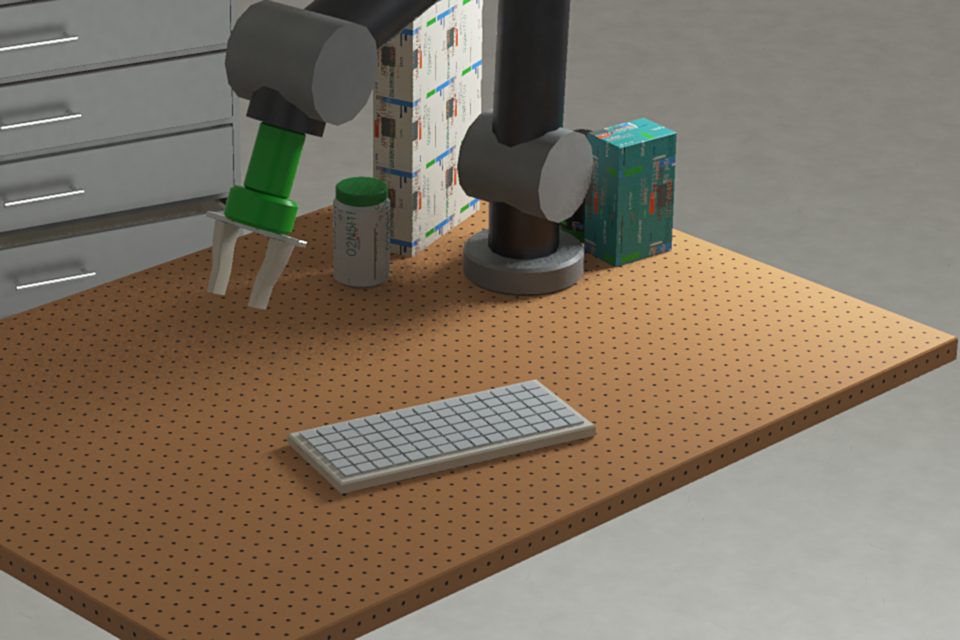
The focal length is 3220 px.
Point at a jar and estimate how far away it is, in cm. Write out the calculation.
Pixel: (361, 232)
Endpoints: (361, 177), (361, 288)
Span in the image = 288 - 177 = 111 px
Actual span ≈ 13.0 cm
Depth = focal length × actual span / span in the image = 3220 × 13.0 / 111 = 377.1 cm
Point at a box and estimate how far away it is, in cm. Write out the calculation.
Pixel: (630, 192)
Endpoints: (627, 263), (632, 121)
Span in the image = √((632 - 627)² + (263 - 121)²) = 142 px
Actual span ≈ 17.1 cm
Depth = focal length × actual span / span in the image = 3220 × 17.1 / 142 = 387.8 cm
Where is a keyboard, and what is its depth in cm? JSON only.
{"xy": [440, 436], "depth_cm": 339.1}
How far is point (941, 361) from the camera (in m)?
3.667
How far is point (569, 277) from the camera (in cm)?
377.8
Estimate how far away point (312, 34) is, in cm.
331.5
